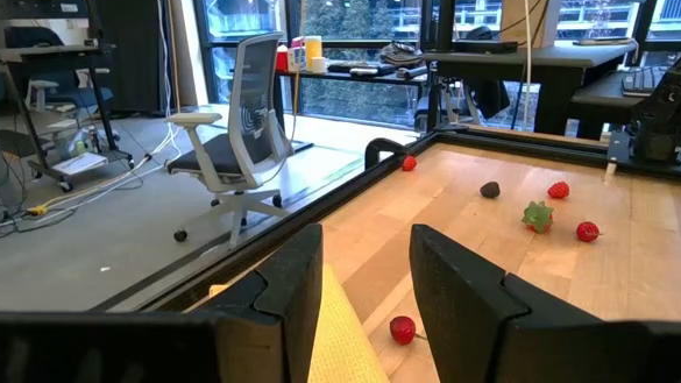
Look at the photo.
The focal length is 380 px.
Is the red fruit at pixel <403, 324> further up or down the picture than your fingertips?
down
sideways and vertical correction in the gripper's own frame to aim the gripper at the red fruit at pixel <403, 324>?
right by 1.9 in, down by 6.7 in
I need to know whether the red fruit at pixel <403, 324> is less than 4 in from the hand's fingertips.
no
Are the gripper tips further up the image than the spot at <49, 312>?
yes
